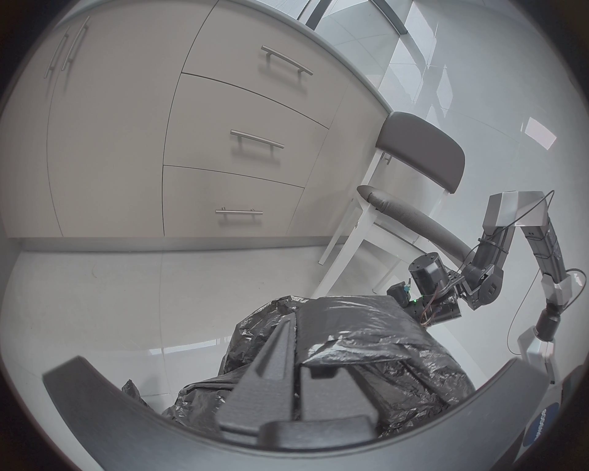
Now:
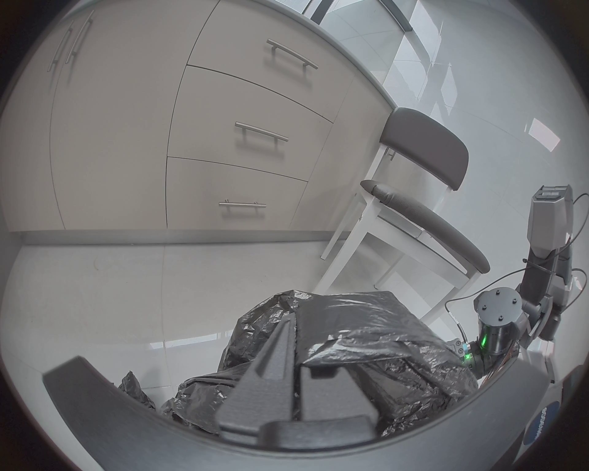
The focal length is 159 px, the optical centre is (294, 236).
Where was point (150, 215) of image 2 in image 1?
[147, 223]
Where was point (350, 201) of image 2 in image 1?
[347, 205]
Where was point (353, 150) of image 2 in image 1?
[349, 155]
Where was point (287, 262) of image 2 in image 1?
[285, 268]
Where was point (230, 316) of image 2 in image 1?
[227, 324]
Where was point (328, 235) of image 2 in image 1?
[326, 240]
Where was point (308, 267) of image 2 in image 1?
[306, 273]
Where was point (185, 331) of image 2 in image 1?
[183, 339]
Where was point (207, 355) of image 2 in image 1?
[206, 363]
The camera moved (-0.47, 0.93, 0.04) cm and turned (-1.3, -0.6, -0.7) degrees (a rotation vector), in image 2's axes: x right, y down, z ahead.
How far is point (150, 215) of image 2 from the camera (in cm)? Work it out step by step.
In image 1: (147, 223)
Lens distortion: too large to triangulate
Depth by eye ≈ 35.9 cm
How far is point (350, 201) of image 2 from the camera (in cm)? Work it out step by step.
In image 1: (347, 205)
Lens distortion: small
Corrected for the turn = (347, 205) rotated by (1.3, 0.6, 0.7) degrees = (350, 202)
Disparity in y = 202 - 201 = 1 px, too small to triangulate
Depth by eye ≈ 76.5 cm
